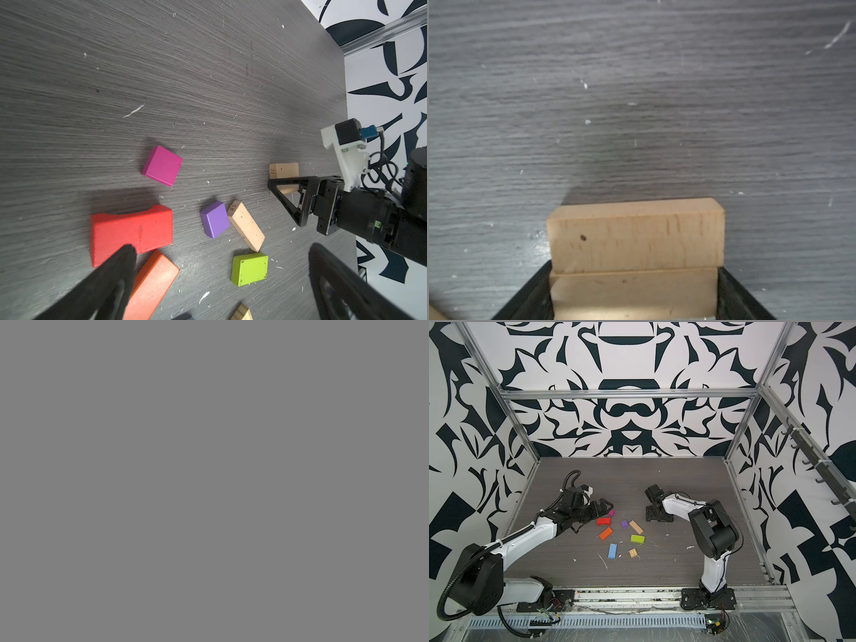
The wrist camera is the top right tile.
(1) Robot, is the wood block tower at (x=635, y=239) under 6 centimeters from your finger tips? Write 1 for yes and 0 for no.
Solution: 1
